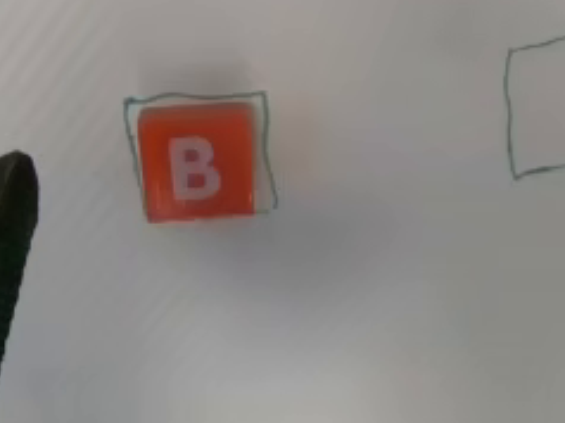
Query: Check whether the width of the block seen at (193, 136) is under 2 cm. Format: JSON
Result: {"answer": false}
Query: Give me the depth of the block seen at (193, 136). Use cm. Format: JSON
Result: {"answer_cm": 20.4}
